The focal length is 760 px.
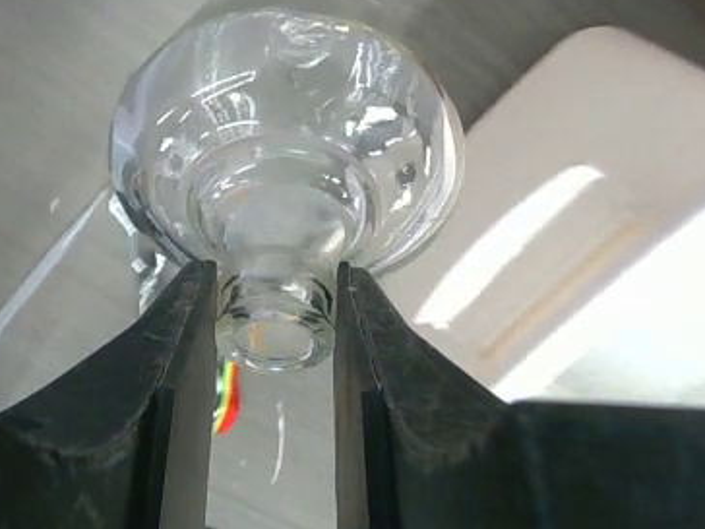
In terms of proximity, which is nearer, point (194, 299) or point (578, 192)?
point (194, 299)

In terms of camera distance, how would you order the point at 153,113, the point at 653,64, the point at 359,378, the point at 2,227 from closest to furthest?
1. the point at 359,378
2. the point at 153,113
3. the point at 653,64
4. the point at 2,227

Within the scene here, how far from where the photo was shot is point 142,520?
2.76 inches

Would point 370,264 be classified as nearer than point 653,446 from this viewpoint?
No

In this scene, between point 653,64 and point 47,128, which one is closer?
point 653,64

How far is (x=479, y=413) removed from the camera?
0.081 meters

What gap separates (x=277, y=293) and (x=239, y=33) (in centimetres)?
4.8

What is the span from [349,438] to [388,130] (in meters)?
0.067

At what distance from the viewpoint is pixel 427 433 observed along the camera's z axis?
0.073 meters

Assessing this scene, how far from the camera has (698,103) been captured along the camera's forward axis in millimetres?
297

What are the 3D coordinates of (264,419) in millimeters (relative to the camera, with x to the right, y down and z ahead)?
(-59, 102, 512)

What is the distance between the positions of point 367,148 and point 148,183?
4.5 centimetres

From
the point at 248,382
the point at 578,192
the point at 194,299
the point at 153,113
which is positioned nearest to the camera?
the point at 194,299

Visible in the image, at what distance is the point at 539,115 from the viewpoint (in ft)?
1.182

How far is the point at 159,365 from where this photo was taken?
9.3cm

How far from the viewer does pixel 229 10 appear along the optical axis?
0.141 metres

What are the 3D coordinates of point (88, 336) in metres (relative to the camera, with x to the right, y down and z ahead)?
(-0.159, 0.043, 0.449)

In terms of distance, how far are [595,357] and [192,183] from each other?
0.428m

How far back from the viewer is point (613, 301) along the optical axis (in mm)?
255

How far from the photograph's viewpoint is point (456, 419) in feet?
0.259

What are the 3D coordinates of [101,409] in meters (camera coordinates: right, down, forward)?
(-0.026, 0.015, 0.077)

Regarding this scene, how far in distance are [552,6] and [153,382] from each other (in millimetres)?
348

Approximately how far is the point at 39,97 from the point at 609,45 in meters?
0.278
